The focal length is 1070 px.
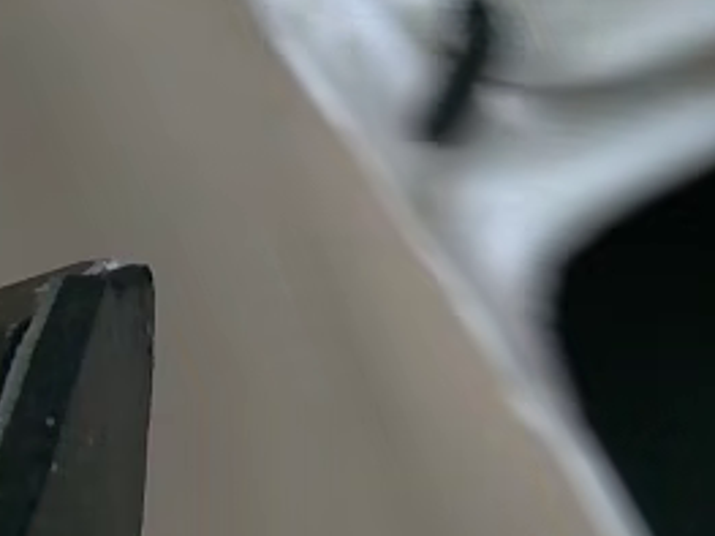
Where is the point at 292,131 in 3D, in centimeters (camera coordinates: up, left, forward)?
(2.1, 1.0, 16.6)

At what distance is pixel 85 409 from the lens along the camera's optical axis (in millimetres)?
73

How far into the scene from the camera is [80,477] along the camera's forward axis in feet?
0.236

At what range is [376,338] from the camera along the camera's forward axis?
0.149 metres

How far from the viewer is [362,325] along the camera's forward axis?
0.150 metres

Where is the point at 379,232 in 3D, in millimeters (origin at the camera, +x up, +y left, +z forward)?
(5, -3, 155)

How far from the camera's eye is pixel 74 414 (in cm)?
7.1

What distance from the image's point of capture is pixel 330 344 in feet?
0.493

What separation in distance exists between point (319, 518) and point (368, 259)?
0.037 meters

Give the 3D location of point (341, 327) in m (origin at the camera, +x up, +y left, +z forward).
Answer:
(-0.008, 0.002, 0.151)

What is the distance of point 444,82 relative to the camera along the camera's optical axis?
11.8 cm

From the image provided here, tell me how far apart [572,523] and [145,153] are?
0.287ft

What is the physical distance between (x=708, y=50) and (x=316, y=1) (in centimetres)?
4.8

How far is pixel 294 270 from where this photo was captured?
15.7 cm

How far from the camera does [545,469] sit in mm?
135
